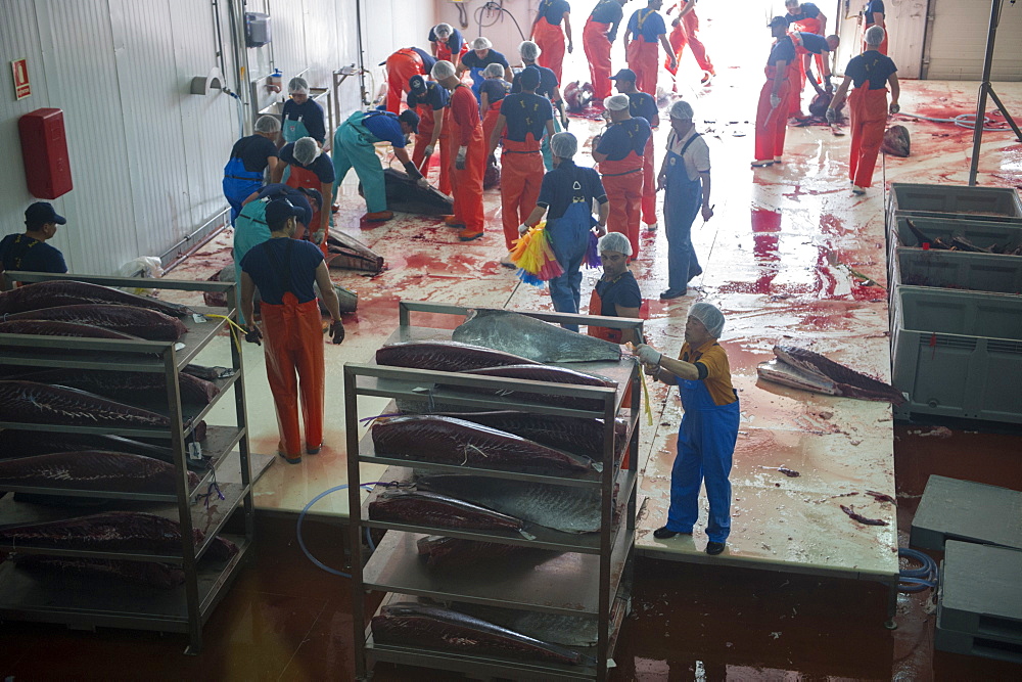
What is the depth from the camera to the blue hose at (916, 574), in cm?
602.0
